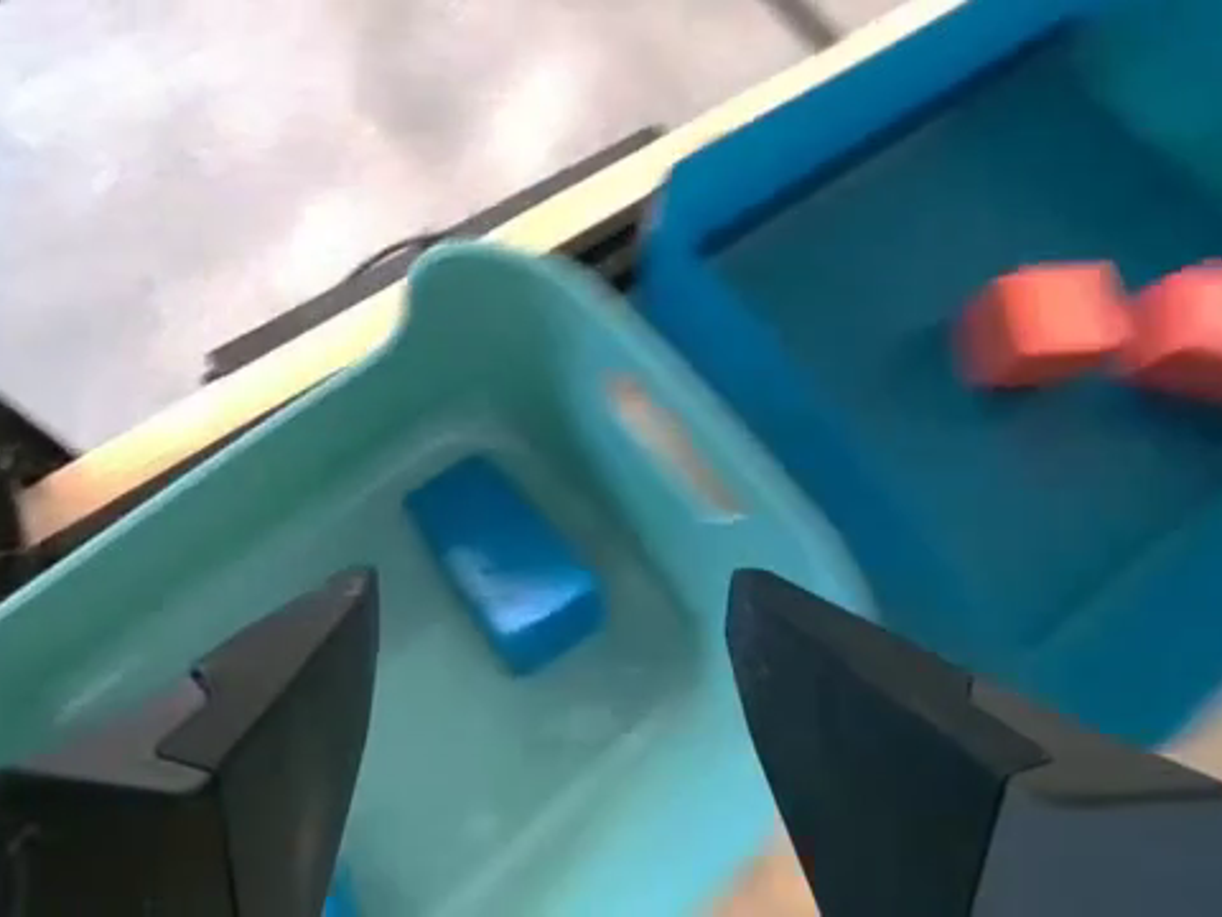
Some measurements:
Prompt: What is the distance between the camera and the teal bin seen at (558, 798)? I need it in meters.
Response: ~0.23 meters

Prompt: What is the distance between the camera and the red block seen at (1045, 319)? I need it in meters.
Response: ~0.26 meters

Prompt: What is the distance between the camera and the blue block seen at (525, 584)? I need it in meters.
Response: ~0.23 meters

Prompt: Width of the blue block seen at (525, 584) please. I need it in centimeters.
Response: ~3 centimeters

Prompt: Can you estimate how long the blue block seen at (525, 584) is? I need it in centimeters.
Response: ~6 centimeters

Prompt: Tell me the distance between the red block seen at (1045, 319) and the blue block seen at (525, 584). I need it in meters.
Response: ~0.19 meters

